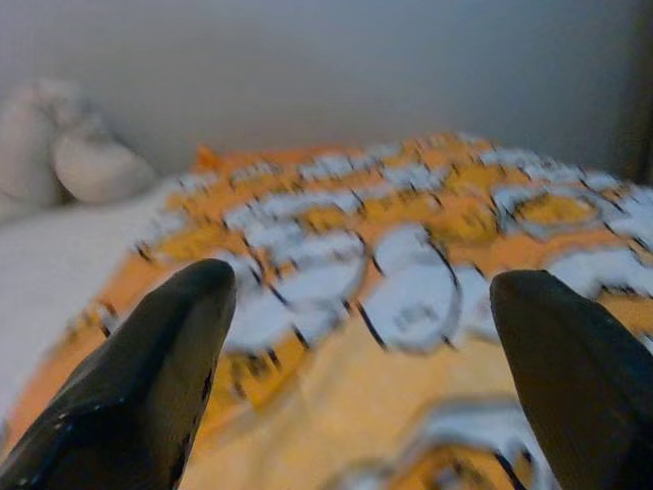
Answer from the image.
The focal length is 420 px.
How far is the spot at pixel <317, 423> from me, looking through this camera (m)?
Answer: 0.293 m
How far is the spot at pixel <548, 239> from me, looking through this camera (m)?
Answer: 0.496 m
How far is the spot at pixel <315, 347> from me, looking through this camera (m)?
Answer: 0.373 m
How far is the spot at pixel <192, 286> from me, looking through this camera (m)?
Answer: 0.084 m
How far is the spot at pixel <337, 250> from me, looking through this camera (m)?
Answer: 0.564 m
